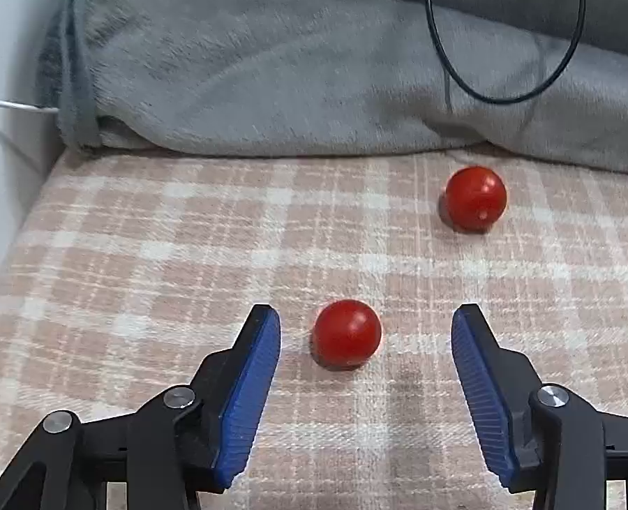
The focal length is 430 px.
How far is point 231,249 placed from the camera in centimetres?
19.2

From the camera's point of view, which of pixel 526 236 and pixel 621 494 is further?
pixel 526 236

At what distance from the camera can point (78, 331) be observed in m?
0.161

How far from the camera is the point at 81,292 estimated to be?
172 mm

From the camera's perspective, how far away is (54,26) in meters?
0.168

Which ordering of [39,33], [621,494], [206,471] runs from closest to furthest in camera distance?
[206,471]
[621,494]
[39,33]

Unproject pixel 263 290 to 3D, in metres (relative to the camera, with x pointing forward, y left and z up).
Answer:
(0.181, 0.021, -0.015)

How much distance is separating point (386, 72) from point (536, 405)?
188mm

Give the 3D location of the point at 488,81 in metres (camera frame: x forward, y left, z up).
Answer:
(0.209, -0.096, 0.095)

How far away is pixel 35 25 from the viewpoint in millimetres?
179

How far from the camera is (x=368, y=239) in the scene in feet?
0.658

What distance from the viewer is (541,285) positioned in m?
0.191

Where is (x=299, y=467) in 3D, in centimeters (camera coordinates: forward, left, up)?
(14.0, 0.7, -7.5)

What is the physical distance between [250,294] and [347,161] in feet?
0.315

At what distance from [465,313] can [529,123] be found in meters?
0.168

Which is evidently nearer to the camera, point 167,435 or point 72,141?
point 167,435

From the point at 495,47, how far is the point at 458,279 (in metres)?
0.134

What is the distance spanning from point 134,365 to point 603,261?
23.9 centimetres

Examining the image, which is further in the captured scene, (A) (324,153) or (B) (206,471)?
(A) (324,153)

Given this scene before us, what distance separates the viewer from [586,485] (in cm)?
5.1

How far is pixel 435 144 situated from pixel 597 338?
14.1 centimetres

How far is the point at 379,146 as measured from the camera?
0.228 meters

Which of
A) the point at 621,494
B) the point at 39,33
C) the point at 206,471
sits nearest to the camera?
the point at 206,471
